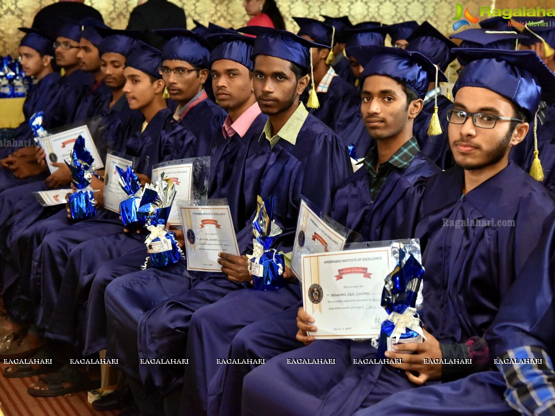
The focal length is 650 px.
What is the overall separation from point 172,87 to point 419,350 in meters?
2.70

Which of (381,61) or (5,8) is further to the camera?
(5,8)

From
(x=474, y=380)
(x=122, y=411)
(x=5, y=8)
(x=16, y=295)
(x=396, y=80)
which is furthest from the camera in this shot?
(x=5, y=8)

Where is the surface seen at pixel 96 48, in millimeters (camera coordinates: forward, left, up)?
(5592, 1570, 1388)

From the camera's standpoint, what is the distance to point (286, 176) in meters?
3.10

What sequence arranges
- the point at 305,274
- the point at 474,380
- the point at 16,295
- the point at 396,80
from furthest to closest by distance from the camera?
the point at 16,295 > the point at 396,80 > the point at 305,274 > the point at 474,380

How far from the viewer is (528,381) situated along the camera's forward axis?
1722 millimetres

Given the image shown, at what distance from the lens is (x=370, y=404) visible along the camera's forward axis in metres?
2.03

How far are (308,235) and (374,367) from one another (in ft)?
2.06

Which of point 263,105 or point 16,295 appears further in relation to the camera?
point 16,295

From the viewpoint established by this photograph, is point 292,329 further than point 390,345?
Yes

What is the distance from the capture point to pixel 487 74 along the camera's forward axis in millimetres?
2245

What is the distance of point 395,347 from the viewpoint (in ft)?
6.64

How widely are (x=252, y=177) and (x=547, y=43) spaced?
109 inches

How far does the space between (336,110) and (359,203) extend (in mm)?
2499

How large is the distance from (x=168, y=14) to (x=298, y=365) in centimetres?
539

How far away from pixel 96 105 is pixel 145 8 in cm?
189

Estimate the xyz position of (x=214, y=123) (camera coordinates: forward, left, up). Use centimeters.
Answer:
(407, 40, 53)

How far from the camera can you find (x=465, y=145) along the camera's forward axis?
2258mm

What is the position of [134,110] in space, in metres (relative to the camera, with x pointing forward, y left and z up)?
(4.83, 1.07, 0.73)

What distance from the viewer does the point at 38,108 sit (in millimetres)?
5993

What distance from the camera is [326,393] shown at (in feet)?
7.10

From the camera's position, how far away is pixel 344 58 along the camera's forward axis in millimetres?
6264
